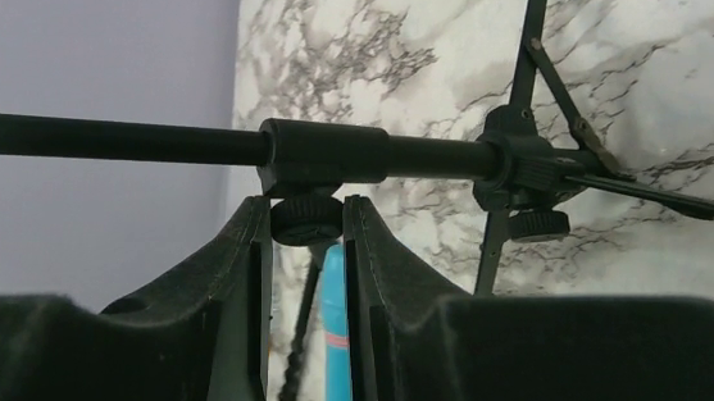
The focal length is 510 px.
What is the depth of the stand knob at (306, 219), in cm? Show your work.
Real span ≈ 1.4 cm
Edge pixels: (306, 196), (306, 245)
Apparent span = 245 - 196 = 49 px
Distance from the camera = focal length × real span / apparent span = 510 × 1.4 / 49 = 14.6 cm
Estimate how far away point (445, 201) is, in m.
0.319
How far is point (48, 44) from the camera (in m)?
0.768
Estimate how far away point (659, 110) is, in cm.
20.0
